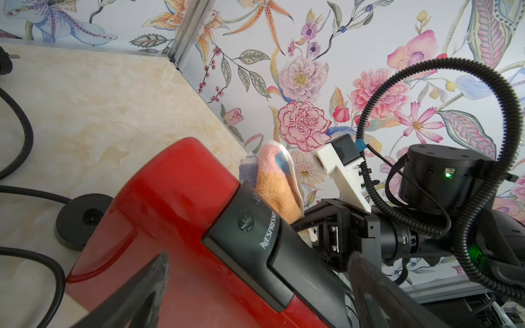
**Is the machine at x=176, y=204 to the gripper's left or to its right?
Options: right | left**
left

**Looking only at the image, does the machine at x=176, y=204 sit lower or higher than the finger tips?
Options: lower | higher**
higher

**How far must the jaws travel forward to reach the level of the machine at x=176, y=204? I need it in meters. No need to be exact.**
0.03 metres

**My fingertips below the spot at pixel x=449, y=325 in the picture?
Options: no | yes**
no

